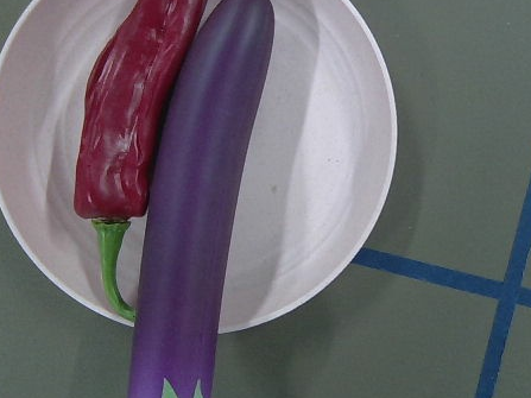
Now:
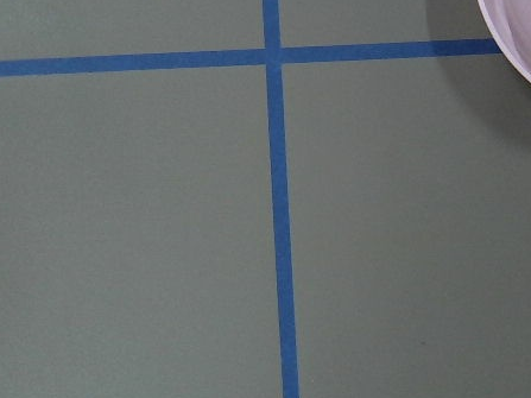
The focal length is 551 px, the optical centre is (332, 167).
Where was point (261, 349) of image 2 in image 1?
out of view
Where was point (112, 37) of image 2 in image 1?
out of view
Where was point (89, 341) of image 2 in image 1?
out of view
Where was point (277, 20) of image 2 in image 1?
out of view
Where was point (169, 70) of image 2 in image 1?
out of view
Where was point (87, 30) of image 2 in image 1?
out of view
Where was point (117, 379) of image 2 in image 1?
out of view
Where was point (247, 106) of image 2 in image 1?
out of view
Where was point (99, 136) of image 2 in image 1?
out of view
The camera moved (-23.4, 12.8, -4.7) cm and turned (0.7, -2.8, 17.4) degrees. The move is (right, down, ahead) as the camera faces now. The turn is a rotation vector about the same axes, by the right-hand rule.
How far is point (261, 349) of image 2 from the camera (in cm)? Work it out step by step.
In image 1: out of view, so can't triangulate
Depth ≈ 34.3 cm
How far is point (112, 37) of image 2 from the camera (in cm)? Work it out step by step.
In image 1: out of view, so can't triangulate
Depth ≈ 34.6 cm
